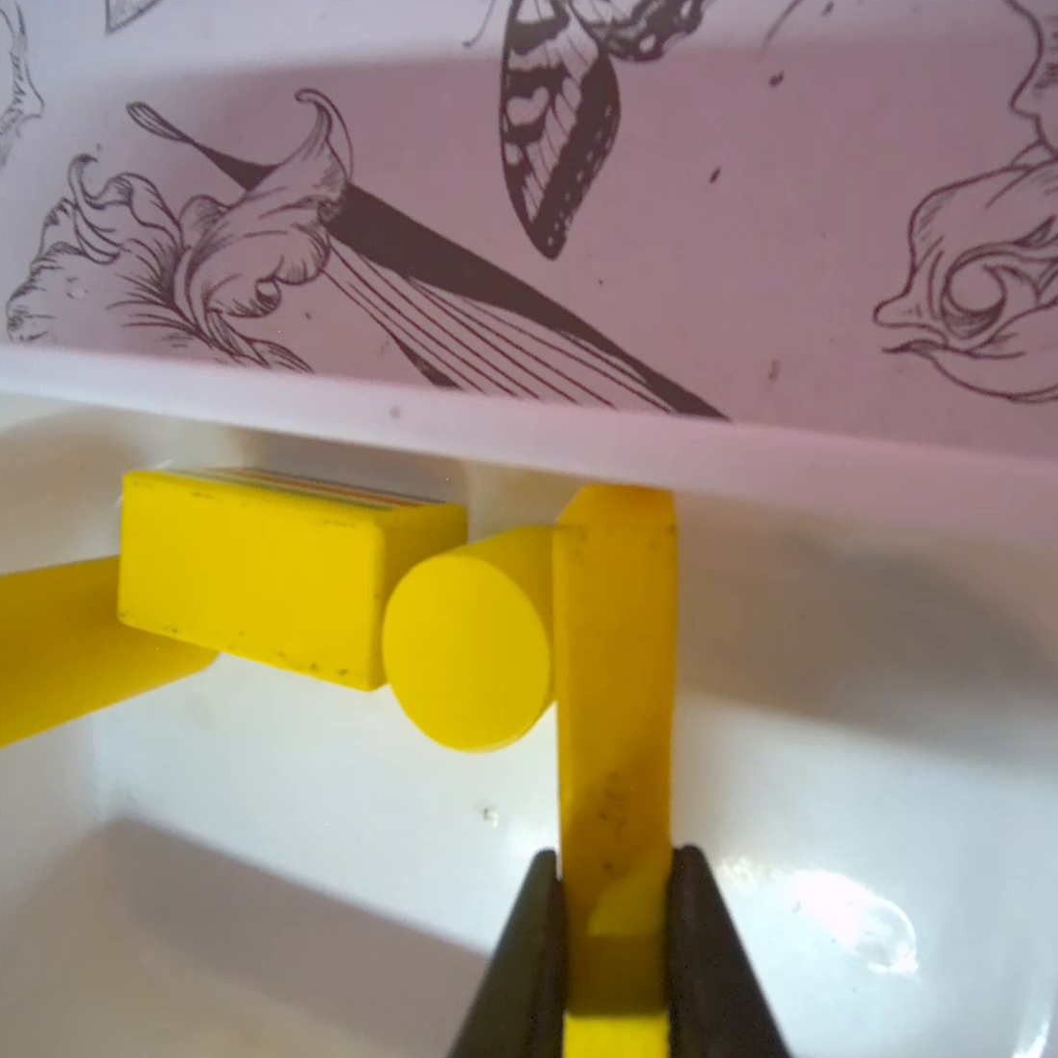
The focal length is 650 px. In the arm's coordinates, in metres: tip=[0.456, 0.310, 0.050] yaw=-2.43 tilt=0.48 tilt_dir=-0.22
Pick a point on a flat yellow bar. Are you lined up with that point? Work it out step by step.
Flat yellow bar: at (613, 673)
Going straight down, the gripper lands at: (617, 888)
Gap right in the image ≈ 0.002 m
Gap up in the image ≈ 0.034 m
Image right, in the arm's axes = (cos(yaw), sin(yaw)) = (cos(-2.43), sin(-2.43)) = (-0.757, -0.653)
Image up, in the arm's axes = (-sin(yaw), cos(yaw)) = (0.653, -0.757)
Move = gap right × image right + gap up × image up = 0.002 × (-0.757, -0.653) + 0.034 × (0.653, -0.757) = (0.021, -0.027) m
New position = tip + move = (0.456, 0.310) + (0.021, -0.027) = (0.477, 0.283) m
Length of the move = √(0.021² + (-0.027)²) = 0.034 m
Lined up (within 0.02 m)? 0.034 ≥ 0.02, so no
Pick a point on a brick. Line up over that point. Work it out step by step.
Brick: at (269, 573)
Going straight down, the gripper lands at: (617, 888)
Gap right in the image ≈ -0.064 m
Gap up in the image ≈ 0.041 m
Image right, in the arm's axes = (cos(yaw), sin(yaw)) = (cos(-2.43), sin(-2.43)) = (-0.757, -0.653)
Image up, in the arm's axes = (-sin(yaw), cos(yaw)) = (0.653, -0.757)
Move = gap right × image right + gap up × image up = -0.064 × (-0.757, -0.653) + 0.041 × (0.653, -0.757) = (0.075, 0.011) m
New position = tip + move = (0.456, 0.310) + (0.075, 0.011) = (0.531, 0.321) m
Length of the move = √(0.075² + 0.011²) = 0.076 m
Already lined up (within 0.02 m)? 0.076 ≥ 0.02, so no
